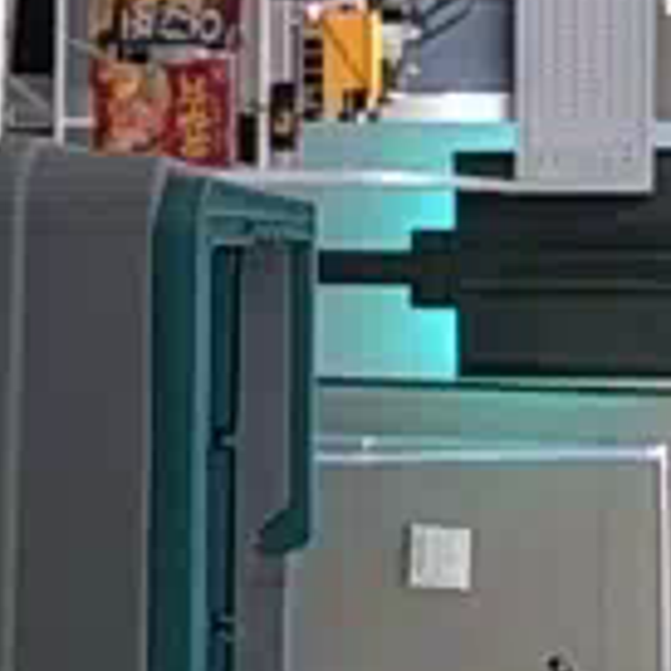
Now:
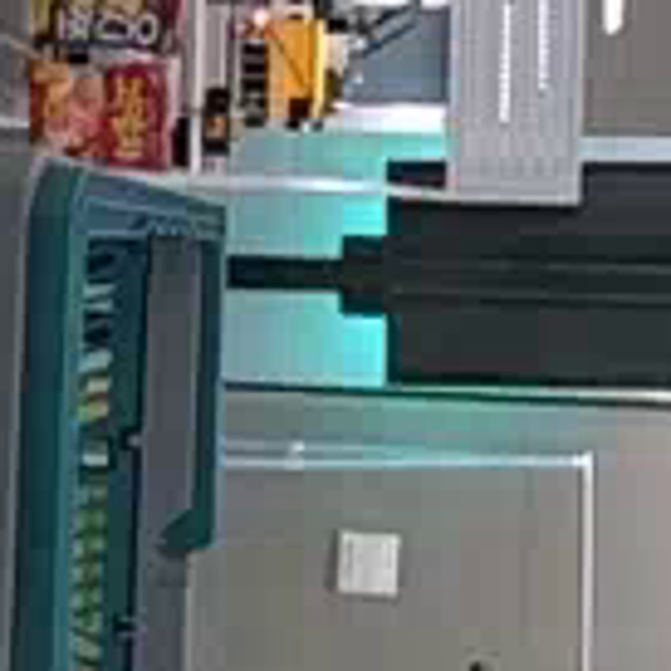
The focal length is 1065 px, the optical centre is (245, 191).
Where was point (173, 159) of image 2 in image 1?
[239, 155]
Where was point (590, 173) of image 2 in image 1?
[662, 160]
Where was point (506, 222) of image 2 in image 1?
[580, 212]
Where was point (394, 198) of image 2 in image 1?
[463, 190]
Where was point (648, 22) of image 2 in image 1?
out of view
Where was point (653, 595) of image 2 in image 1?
out of view
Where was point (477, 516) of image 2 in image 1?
[549, 509]
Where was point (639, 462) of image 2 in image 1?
out of view
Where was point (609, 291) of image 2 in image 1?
out of view
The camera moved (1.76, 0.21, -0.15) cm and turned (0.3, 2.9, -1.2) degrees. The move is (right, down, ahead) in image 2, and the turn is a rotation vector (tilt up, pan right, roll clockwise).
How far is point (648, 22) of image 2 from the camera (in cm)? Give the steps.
Same point in image 1: out of view, so can't triangulate
Estimated depth ≈ 524.9 cm
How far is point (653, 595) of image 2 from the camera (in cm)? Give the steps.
Same point in image 1: out of view, so can't triangulate
Estimated depth ≈ 216.1 cm
